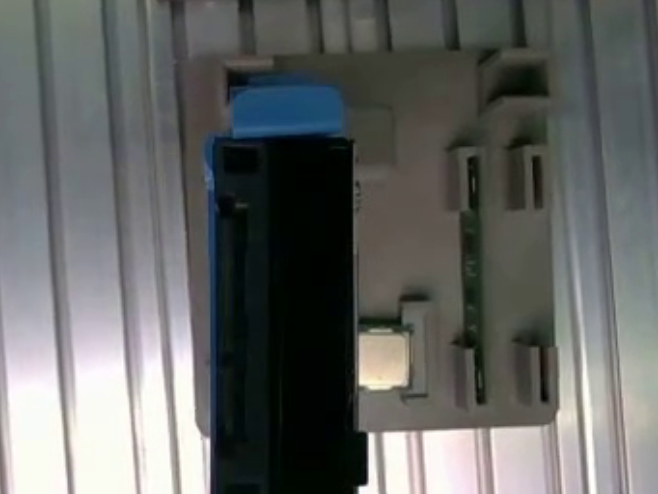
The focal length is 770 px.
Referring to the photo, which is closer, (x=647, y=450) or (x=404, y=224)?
(x=404, y=224)

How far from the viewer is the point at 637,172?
47.2cm

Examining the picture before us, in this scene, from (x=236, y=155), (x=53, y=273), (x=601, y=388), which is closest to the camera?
(x=236, y=155)

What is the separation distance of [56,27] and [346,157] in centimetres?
36.0

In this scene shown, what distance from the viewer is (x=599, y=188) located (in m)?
0.47

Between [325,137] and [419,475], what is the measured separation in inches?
14.58

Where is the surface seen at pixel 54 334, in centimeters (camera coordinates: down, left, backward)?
(5.1, 15.9, -42.8)

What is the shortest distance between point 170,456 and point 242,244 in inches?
13.67

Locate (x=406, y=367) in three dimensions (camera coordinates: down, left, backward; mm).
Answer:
(67, -42, -436)

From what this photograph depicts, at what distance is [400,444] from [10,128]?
293 millimetres

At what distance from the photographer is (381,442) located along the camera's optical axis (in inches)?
17.81

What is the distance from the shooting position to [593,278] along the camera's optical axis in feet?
1.54

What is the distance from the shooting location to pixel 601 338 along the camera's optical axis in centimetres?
47.1

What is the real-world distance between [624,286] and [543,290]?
5.2 cm

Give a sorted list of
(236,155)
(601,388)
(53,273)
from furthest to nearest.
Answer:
1. (601,388)
2. (53,273)
3. (236,155)

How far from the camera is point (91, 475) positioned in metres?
0.43

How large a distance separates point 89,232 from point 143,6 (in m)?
0.14

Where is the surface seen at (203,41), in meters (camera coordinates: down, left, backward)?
(-0.120, 0.073, -0.437)

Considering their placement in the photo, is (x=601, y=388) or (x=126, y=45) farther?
(x=601, y=388)

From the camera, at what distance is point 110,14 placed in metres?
0.43

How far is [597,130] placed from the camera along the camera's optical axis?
18.46 inches

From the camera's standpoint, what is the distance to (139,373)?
0.43 metres

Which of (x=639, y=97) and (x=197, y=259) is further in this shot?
(x=639, y=97)
